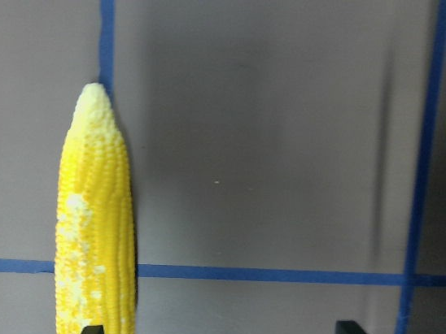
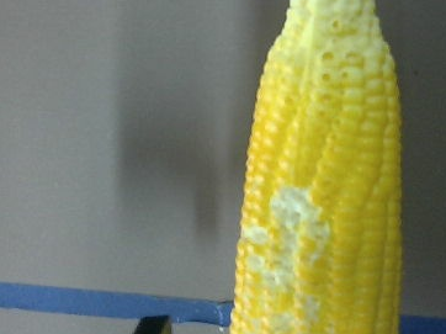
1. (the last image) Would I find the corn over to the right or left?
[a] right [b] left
a
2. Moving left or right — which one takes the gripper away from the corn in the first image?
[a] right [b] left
a
